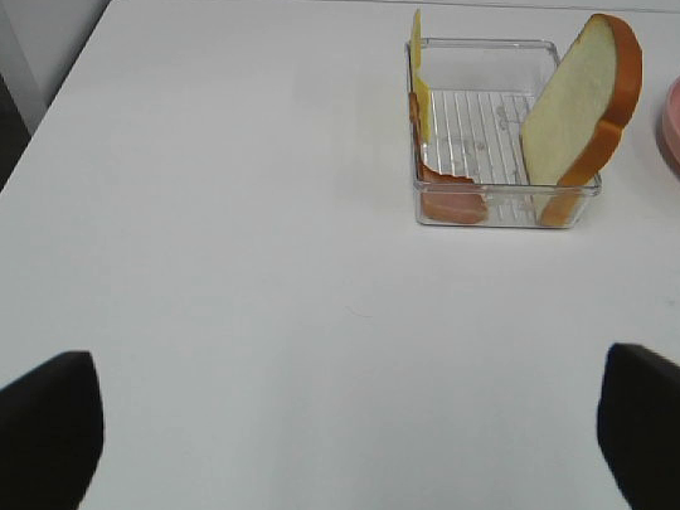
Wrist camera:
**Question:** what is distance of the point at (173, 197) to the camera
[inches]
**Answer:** about 19.2 inches

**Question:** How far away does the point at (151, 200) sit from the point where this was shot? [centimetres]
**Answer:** about 48.5 centimetres

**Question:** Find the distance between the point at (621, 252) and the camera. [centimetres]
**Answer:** about 46.0 centimetres

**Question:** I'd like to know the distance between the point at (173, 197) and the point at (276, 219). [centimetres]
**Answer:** about 8.5 centimetres

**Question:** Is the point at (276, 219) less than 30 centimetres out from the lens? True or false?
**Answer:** false

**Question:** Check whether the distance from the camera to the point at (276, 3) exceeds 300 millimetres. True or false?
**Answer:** true

